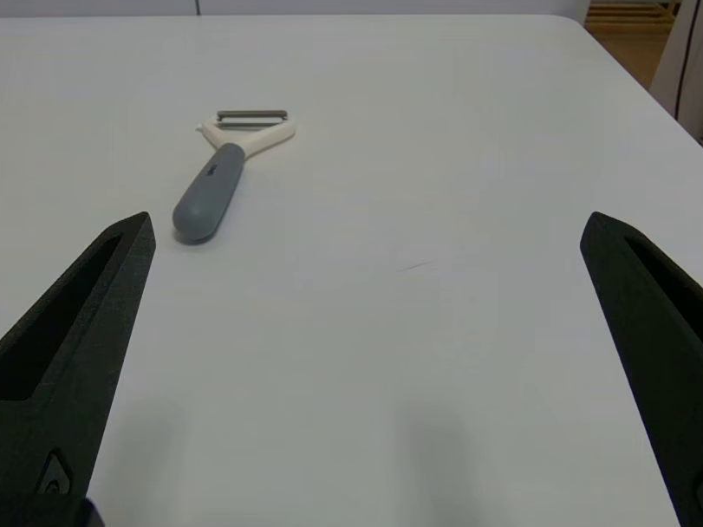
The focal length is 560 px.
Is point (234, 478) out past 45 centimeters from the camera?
no
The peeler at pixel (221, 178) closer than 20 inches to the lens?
yes
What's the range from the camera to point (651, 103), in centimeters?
about 43.9 centimeters
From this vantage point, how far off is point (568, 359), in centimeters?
about 23.9 centimeters
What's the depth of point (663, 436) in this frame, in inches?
about 3.9 inches
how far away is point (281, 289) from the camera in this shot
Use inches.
about 10.5 inches
